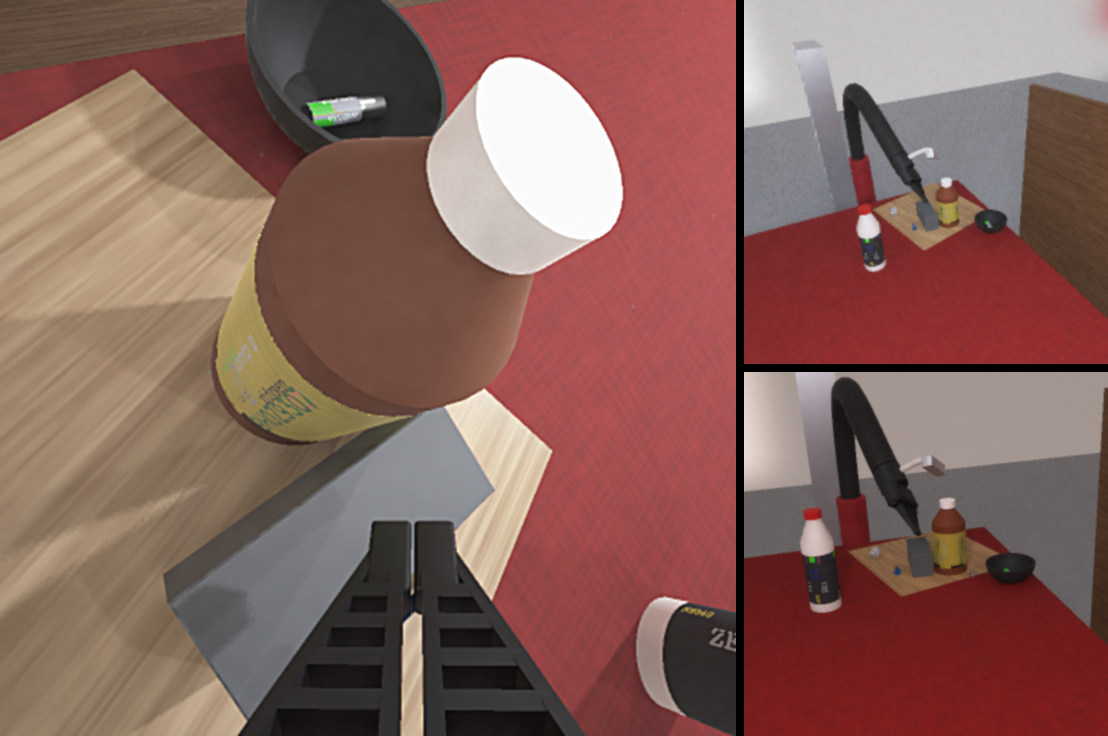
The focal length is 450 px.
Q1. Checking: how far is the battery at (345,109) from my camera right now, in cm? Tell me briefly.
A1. Its depth is about 21.6 cm.

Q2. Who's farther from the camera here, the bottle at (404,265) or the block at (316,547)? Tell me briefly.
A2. Probably the block.

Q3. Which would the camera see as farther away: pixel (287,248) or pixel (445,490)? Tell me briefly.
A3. The farther one is pixel (445,490).

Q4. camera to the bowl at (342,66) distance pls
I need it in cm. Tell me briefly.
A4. I'd say 23.3 cm.

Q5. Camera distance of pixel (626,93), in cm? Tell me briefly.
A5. I'd say 36.8 cm.

